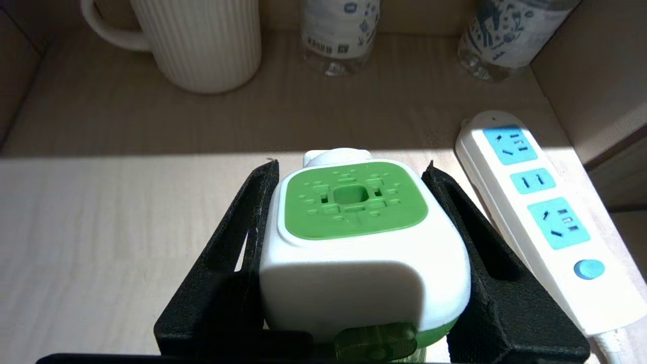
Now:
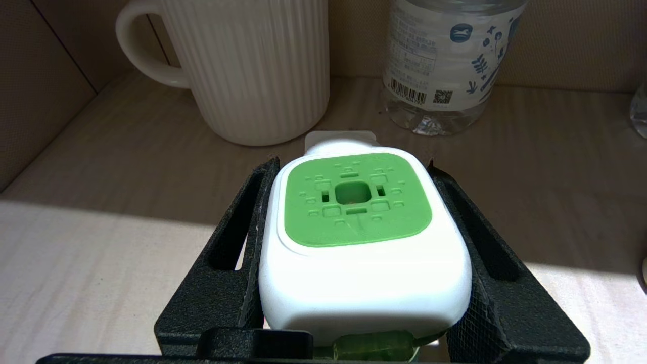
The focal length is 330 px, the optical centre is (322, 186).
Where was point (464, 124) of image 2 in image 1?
[359, 66]
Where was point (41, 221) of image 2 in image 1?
[53, 168]
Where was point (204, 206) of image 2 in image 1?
[186, 141]
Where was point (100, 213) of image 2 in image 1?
[103, 156]
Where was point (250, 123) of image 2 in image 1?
[208, 76]
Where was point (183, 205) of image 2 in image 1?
[169, 142]
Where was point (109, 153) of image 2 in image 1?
[88, 110]
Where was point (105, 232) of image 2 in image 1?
[114, 169]
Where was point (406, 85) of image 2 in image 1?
[318, 41]
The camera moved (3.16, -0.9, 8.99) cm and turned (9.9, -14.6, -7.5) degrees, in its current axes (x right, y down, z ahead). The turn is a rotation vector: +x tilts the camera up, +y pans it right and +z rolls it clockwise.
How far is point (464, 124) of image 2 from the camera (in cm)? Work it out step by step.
In image 1: (359, 66)
Lens distortion: small
With the camera's turn undone = (359, 66) rotated by (-9.9, 14.6, 7.5) degrees = (457, 133)
Disparity in y = 133 - 124 = 9 px, too small to triangulate
Depth ≈ 20.6 cm
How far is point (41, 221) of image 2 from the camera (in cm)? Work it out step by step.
In image 1: (53, 168)
Lens distortion: small
With the camera's turn undone = (53, 168) rotated by (-9.9, 14.6, 7.5) degrees = (172, 199)
Disparity in x = 172 - 41 = 131 px
Pixels from centre = 172 - 322 = -150 px
Depth = (focal length * move right - pixels from centre * move ahead) / disparity = (330 * 3.16 - (-150) * 8.99) / 131 = (1042.8 - (-1348.5)) / 131 = 2391.3 / 131 = 18.3 cm
